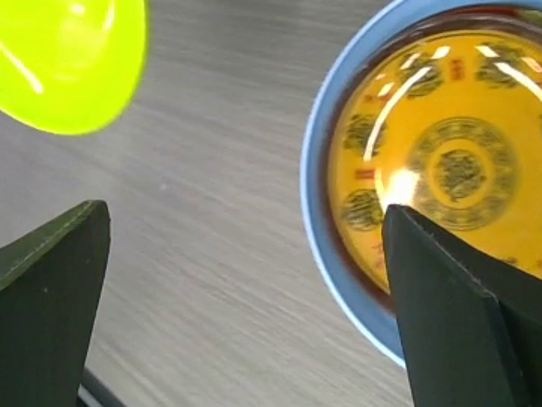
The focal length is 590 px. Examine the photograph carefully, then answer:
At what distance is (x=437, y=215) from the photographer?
0.29 metres

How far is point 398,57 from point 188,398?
0.910 feet

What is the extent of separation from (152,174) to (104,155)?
0.07m

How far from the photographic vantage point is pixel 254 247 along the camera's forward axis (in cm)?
38.8

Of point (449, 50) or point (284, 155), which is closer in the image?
point (449, 50)

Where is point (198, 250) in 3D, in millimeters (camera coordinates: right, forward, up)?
(-51, 419, -32)

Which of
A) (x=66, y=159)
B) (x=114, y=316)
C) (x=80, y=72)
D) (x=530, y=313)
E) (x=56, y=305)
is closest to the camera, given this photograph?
(x=530, y=313)

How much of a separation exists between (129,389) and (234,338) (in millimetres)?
123

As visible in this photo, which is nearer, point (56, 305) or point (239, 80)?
point (56, 305)

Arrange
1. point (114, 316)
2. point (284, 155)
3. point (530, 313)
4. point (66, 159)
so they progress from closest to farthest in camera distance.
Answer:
point (530, 313) → point (284, 155) → point (114, 316) → point (66, 159)

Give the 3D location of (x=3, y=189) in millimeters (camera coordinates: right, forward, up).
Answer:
(-276, 598, 14)

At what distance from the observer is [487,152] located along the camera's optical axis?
10.88 inches

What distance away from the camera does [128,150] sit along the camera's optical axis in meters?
0.47

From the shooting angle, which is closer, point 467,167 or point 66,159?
point 467,167

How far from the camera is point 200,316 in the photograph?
419 millimetres

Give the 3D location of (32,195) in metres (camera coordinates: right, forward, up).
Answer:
(-0.231, 0.563, 0.008)

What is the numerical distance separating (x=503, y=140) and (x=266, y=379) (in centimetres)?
20.9

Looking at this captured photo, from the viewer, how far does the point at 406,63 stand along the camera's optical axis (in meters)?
0.29

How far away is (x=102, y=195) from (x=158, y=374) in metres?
0.15

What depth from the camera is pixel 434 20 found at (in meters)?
0.28

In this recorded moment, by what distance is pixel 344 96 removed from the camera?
31.4 cm

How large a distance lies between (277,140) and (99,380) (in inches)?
10.30

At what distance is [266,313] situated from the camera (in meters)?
0.38
